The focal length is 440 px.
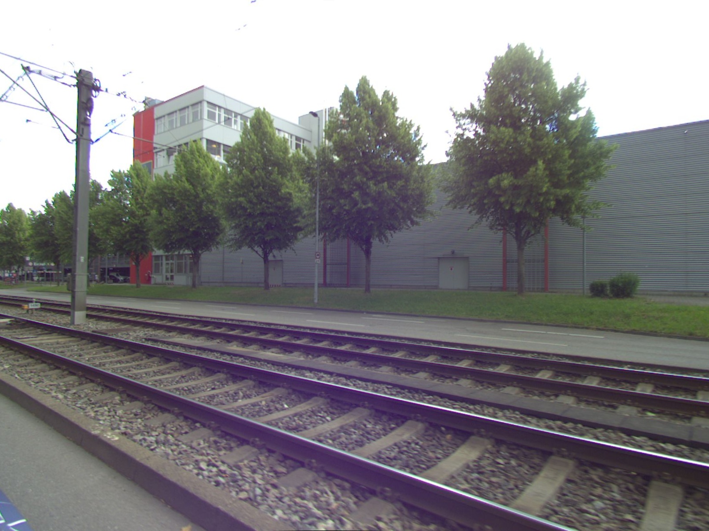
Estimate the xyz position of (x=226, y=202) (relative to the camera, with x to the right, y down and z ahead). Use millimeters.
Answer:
(-8848, -4273, 30185)

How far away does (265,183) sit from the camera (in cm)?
3168

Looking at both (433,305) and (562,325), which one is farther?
(433,305)

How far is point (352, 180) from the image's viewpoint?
2539cm

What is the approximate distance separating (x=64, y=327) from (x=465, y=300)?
17111 millimetres

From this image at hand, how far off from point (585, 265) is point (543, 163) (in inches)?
266

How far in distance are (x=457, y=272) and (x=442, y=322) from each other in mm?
14353

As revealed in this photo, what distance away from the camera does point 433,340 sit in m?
10.9

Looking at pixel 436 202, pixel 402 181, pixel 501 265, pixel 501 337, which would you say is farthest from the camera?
pixel 501 265

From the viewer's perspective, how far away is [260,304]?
92.7 ft

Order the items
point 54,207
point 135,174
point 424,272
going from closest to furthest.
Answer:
point 424,272 < point 135,174 < point 54,207

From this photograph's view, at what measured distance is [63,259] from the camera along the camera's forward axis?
49268mm

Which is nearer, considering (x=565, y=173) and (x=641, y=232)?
(x=565, y=173)

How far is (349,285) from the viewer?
36.2 meters

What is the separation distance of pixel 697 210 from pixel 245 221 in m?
26.4

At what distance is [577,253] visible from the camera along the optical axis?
27.2m

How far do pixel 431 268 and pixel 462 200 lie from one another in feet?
34.6

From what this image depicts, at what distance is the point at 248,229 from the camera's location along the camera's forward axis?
101 feet

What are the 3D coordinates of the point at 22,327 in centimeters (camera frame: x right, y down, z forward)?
(-977, 177, 1255)

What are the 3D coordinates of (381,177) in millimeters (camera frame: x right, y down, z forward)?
(1543, -4945, 25537)

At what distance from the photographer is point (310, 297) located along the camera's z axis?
92.6 feet

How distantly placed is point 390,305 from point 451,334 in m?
10.4

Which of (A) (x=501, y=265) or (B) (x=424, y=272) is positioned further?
(B) (x=424, y=272)
